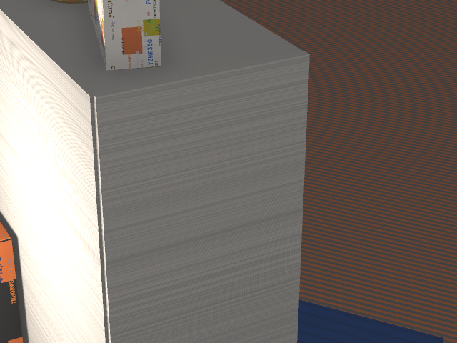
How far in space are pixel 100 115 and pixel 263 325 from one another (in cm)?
35.4

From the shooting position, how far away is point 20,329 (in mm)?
1398

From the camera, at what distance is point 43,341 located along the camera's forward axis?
134.2cm

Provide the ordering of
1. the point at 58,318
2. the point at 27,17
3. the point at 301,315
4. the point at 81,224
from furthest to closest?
1. the point at 301,315
2. the point at 58,318
3. the point at 27,17
4. the point at 81,224

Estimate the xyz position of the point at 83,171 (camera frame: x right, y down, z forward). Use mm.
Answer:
(-144, 0, 1024)

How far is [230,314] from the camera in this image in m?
1.15

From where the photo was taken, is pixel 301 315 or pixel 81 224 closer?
pixel 81 224

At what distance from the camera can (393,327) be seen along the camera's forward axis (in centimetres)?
160.3

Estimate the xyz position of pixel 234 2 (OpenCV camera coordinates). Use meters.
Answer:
(0.031, -0.862, 5.271)

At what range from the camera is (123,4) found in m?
0.98

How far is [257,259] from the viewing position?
3.718 ft

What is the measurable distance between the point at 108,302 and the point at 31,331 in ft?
1.22

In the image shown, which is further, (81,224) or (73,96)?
(81,224)

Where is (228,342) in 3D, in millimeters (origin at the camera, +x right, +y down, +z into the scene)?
(0, 193, 1165)

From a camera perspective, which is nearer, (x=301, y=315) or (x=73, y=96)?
(x=73, y=96)

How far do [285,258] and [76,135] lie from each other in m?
0.29

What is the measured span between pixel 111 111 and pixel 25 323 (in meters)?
0.55

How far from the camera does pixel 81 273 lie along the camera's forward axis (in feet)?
3.65

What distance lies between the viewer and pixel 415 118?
4035 millimetres

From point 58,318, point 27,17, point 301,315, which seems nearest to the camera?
point 27,17

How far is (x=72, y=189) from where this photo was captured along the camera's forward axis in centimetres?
107.1

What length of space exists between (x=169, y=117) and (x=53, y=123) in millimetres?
148

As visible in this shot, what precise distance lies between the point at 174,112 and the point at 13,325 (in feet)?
1.73
